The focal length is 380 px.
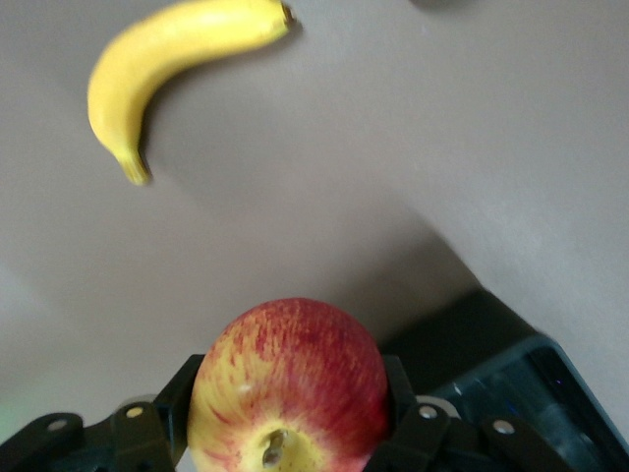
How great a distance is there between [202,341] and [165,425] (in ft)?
0.924

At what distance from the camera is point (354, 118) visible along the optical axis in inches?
12.17

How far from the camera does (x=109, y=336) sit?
395 mm

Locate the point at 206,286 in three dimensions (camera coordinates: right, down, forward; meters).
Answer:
(-0.107, 0.045, 0.367)

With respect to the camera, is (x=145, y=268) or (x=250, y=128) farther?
(x=145, y=268)

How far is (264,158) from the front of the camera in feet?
1.068

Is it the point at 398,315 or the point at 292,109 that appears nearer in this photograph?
the point at 292,109

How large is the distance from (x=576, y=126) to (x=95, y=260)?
439mm

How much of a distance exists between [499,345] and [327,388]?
196mm

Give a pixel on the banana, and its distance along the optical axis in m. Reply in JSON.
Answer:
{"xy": [163, 70], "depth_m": 0.285}

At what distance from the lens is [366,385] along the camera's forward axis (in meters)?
0.116

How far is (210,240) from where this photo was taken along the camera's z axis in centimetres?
35.3

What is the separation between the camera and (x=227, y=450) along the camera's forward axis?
0.371 ft

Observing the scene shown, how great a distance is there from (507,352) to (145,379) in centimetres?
35.6

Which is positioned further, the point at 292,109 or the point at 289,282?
the point at 289,282

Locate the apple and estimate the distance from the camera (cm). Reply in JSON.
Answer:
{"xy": [290, 388], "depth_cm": 11.1}

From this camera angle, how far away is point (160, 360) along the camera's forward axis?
398 mm

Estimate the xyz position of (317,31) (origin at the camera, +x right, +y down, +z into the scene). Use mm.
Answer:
(0, -161, 293)

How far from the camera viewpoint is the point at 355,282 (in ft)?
1.155
